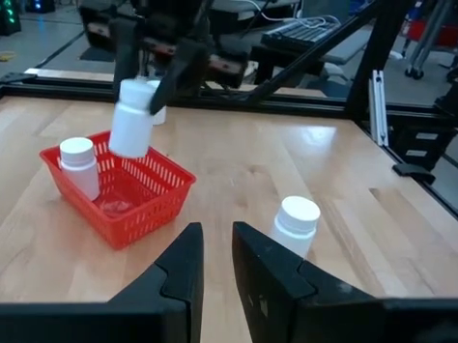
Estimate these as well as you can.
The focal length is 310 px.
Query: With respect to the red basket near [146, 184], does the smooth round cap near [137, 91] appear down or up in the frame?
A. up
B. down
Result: A.
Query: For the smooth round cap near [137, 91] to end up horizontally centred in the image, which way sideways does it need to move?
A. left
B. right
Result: B.
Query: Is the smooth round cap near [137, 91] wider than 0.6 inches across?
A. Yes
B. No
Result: A.
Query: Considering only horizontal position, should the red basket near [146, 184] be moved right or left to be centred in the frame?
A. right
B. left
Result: A.
